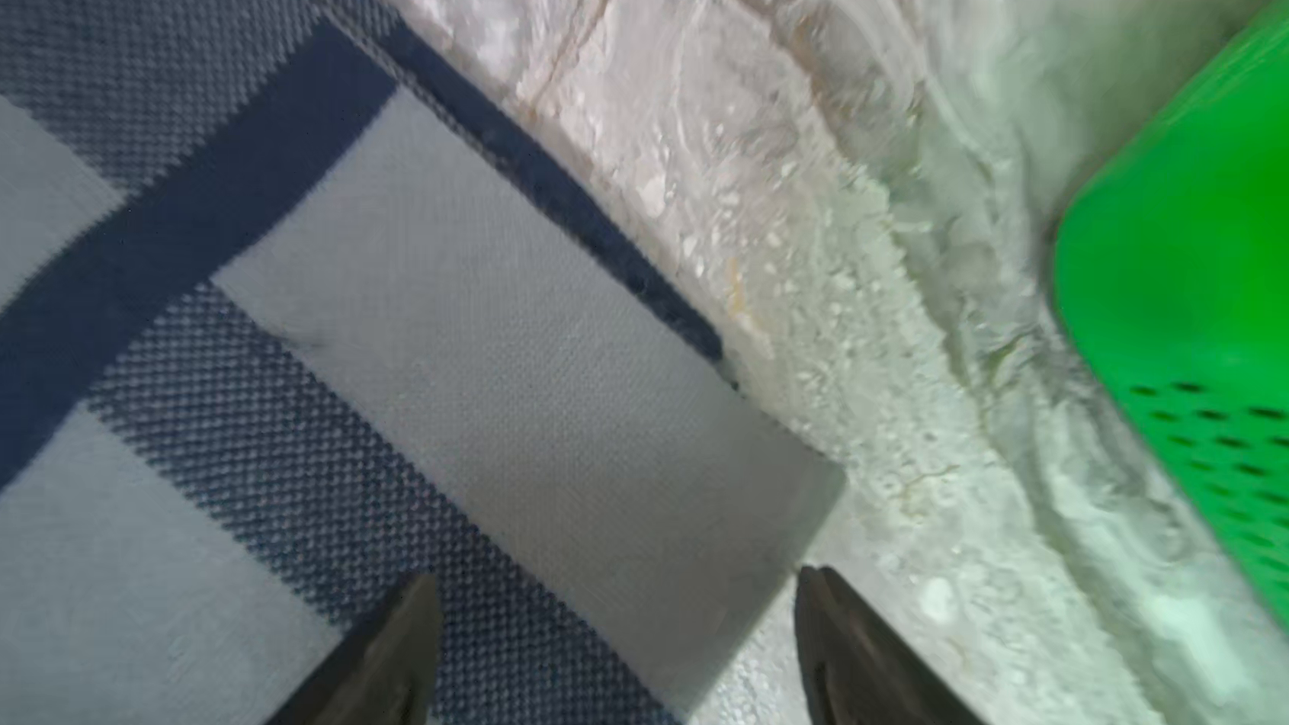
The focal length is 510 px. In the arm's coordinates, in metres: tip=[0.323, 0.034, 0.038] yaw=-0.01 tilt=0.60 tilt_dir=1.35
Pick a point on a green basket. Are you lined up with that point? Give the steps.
Green basket: at (1212, 235)
Spot straight below the gripper: (613, 569)
Gap right in the picture ≈ 0.118 m
Gap up in the picture ≈ 0.062 m
Picture right, in the arm's axes = (cos(yaw), sin(yaw)) = (cos(-0.01), sin(-0.01)) = (1.000, -0.010)
Picture up, in the arm's axes = (-sin(yaw), cos(yaw)) = (0.010, 1.000)
Move = gap right × picture right + gap up × picture up = 0.118 × (1.000, -0.010) + 0.062 × (0.010, 1.000) = (0.119, 0.061) m
Target = tip + move = (0.323, 0.034) + (0.119, 0.061) = (0.442, 0.095) m
Distance to move = √(0.119² + 0.061²) = 0.134 m
Lined up (within 0.02 m)? 0.134 ≥ 0.02, so no
